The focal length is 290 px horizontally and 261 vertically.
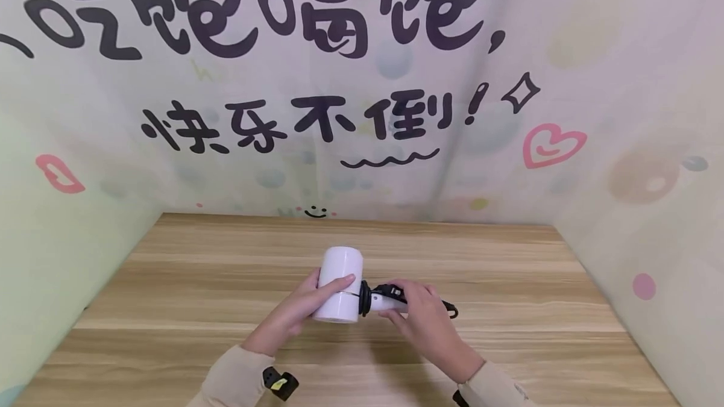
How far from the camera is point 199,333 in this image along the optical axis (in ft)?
1.660

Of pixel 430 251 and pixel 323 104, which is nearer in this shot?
pixel 323 104

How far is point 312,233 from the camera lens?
68.1 centimetres

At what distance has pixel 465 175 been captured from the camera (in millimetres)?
648

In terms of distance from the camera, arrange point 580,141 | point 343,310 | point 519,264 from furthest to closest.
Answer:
point 519,264 → point 580,141 → point 343,310

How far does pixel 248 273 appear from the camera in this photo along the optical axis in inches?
24.05

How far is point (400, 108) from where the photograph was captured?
495 mm

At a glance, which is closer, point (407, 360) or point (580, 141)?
point (407, 360)

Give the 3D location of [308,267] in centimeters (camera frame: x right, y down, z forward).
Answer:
(-11.8, 15.7, 63.6)

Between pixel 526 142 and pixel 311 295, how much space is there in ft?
1.755

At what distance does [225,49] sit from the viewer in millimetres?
421

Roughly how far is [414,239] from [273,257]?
325 mm

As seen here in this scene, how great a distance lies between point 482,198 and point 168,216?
78.0 cm

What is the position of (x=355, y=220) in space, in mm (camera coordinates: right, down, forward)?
(-16, 47, 727)

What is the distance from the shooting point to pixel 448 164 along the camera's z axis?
605mm

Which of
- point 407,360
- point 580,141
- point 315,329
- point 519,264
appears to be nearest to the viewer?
point 407,360

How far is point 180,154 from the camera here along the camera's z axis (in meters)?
0.575

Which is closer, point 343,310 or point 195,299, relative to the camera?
point 343,310

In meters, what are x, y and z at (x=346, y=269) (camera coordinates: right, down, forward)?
(-0.023, 0.111, 0.443)

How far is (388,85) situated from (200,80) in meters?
0.290

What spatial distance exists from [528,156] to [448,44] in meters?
0.339

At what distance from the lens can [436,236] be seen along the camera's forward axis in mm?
710

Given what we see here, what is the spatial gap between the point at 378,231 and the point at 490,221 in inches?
12.80
